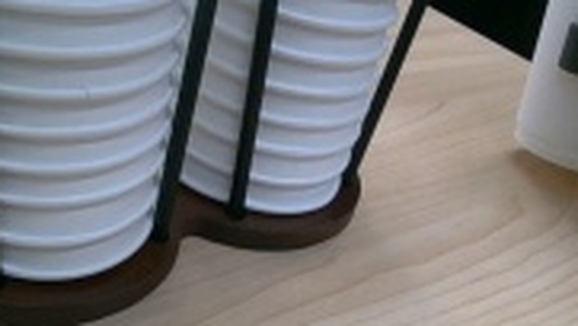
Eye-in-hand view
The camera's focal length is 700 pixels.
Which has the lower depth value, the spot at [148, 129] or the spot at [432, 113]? the spot at [148, 129]
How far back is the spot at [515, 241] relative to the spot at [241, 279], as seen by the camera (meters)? Just about 0.071 meters.
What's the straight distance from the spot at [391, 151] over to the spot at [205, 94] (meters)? Roughly 0.152 meters in a straight line.
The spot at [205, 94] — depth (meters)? About 0.275 meters.
